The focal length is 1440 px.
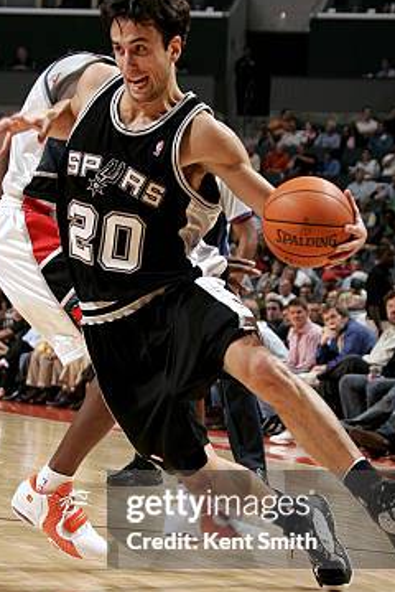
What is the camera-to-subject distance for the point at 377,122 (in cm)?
2213

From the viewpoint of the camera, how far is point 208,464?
4620mm

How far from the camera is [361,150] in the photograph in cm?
2123

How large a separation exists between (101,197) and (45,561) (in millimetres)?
1339

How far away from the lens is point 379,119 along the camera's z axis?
22.6m

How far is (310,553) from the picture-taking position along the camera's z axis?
449 centimetres

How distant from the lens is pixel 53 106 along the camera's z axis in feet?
15.8

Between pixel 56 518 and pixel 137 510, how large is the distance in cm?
124

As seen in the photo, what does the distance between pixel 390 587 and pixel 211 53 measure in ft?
69.9

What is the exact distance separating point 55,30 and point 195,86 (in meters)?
3.09

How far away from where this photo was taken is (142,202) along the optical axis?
4.31 m

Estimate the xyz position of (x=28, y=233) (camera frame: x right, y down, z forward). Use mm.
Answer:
(-656, -243, 5601)

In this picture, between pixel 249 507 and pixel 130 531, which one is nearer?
pixel 249 507

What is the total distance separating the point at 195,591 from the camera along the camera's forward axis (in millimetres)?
4422

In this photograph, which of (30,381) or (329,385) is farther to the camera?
(30,381)

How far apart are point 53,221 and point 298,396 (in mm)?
1799

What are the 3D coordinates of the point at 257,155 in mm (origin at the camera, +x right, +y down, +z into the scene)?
(876, -2038, 21071)

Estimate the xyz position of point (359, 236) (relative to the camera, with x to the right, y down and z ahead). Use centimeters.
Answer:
(46, -17, 413)

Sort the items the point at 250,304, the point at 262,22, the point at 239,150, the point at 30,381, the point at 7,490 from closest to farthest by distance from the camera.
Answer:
the point at 239,150
the point at 7,490
the point at 250,304
the point at 30,381
the point at 262,22

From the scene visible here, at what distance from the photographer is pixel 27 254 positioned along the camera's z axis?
18.4 feet

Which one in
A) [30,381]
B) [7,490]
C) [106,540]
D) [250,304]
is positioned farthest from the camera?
[30,381]

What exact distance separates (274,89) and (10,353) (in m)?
10.2

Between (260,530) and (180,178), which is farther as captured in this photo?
(260,530)
